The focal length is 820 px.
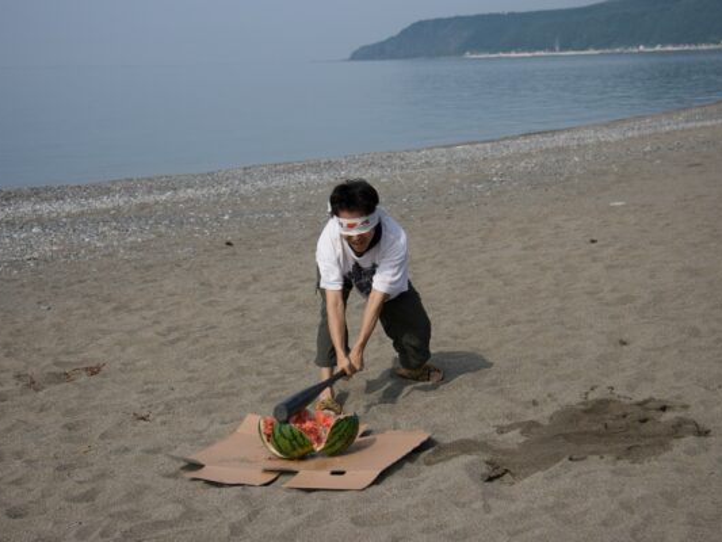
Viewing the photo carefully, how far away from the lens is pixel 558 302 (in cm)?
664

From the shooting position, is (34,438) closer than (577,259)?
Yes

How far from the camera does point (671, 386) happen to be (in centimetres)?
474

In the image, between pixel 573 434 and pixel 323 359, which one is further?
pixel 323 359

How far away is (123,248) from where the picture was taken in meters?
10.5

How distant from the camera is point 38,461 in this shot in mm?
4525

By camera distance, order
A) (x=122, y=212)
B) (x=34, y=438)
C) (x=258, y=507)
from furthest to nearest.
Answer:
(x=122, y=212) > (x=34, y=438) > (x=258, y=507)

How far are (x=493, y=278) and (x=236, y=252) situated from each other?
3.47 metres

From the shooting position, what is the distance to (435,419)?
4721mm

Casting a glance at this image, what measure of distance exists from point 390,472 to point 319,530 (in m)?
0.62

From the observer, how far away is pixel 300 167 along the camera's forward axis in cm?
2024

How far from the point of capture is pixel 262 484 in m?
4.04

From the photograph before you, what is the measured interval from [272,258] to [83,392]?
13.2ft

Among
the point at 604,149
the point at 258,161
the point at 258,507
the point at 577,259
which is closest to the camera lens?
the point at 258,507

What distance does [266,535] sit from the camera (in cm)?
354

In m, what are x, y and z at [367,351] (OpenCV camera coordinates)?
(0.05, 0.60, 6.14)

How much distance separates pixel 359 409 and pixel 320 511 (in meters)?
1.41

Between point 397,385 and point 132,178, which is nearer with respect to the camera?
point 397,385

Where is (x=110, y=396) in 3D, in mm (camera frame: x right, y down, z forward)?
(-1674, 837, 5473)

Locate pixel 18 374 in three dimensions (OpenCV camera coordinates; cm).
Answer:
(-252, 76, 600)

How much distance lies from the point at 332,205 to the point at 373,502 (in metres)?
1.61

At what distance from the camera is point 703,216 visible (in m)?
8.96

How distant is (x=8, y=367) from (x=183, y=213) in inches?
288
